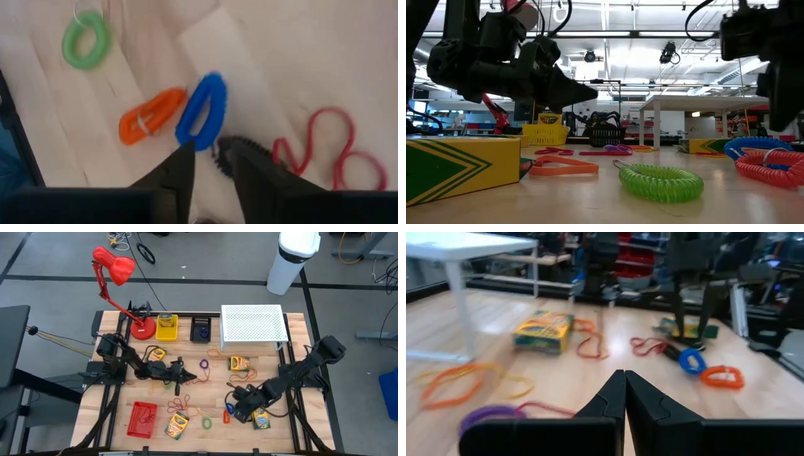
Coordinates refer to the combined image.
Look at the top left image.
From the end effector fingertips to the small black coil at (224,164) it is two inches.
